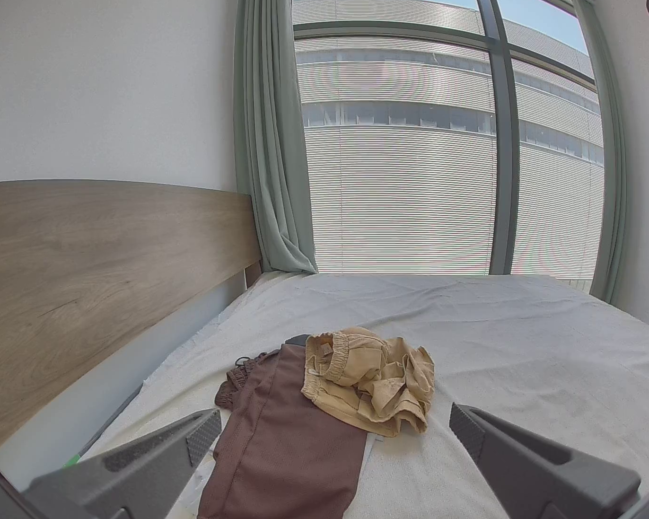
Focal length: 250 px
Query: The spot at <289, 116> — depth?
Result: 1.26 metres
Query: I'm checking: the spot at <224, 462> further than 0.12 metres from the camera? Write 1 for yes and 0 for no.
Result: 1
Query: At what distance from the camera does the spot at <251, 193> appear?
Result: 1.36 metres
